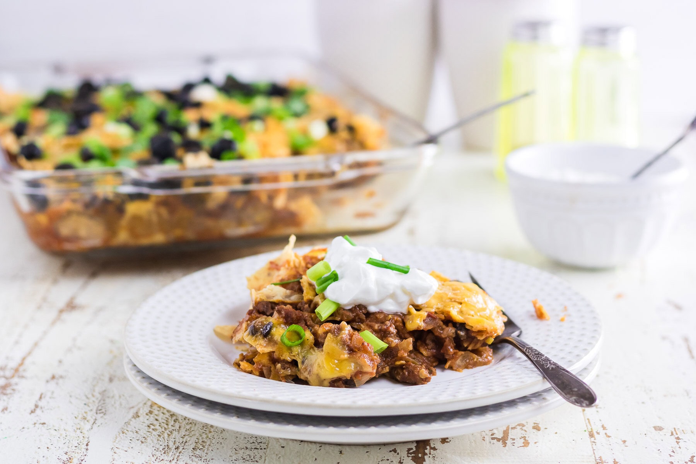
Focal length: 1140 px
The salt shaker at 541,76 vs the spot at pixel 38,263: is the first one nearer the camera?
No.

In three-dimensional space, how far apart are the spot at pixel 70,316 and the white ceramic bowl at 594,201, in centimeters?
About 31.3cm.

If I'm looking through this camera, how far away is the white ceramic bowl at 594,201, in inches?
26.3in, roughly.

